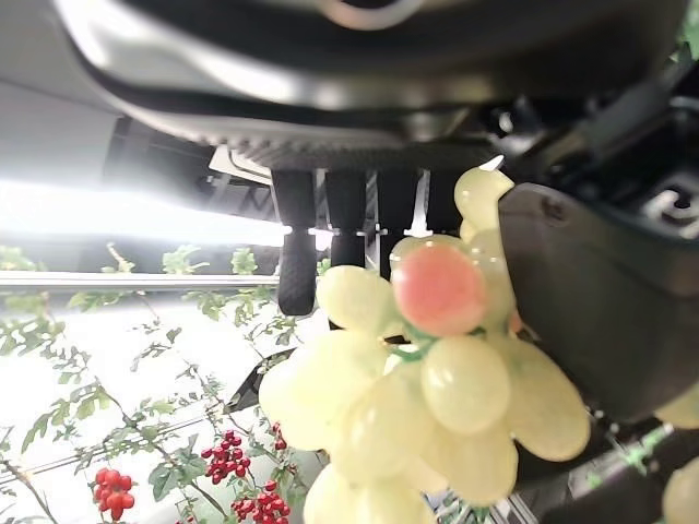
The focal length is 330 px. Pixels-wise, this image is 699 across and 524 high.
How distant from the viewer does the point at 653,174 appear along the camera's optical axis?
58 millimetres

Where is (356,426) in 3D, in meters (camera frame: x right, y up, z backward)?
(-0.002, -0.032, -0.070)

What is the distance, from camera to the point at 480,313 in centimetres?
6.7

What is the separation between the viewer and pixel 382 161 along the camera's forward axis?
0.247ft

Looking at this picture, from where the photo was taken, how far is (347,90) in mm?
51

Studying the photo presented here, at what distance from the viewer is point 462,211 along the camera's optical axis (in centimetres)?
10.1

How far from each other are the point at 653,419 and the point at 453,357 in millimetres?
105

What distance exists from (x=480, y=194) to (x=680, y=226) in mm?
44

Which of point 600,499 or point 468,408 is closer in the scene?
point 468,408

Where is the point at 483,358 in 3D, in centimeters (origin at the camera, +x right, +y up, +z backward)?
(2.2, -1.6, -6.3)

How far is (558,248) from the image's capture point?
63 millimetres

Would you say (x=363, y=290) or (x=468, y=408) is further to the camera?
(x=363, y=290)

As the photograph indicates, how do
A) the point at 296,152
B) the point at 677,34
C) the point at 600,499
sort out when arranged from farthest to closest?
the point at 600,499, the point at 296,152, the point at 677,34

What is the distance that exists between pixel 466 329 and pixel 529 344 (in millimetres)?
18

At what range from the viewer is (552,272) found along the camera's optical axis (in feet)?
0.215

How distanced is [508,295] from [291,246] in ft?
0.282

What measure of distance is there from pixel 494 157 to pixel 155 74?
62 mm

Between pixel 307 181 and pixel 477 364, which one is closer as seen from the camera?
pixel 477 364

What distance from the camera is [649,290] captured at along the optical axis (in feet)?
0.184

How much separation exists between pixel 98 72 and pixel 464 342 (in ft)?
0.255

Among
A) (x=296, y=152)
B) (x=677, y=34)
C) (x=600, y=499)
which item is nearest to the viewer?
(x=677, y=34)

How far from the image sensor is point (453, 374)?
0.062m

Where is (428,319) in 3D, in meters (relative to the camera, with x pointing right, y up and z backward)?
(0.013, -0.009, -0.066)
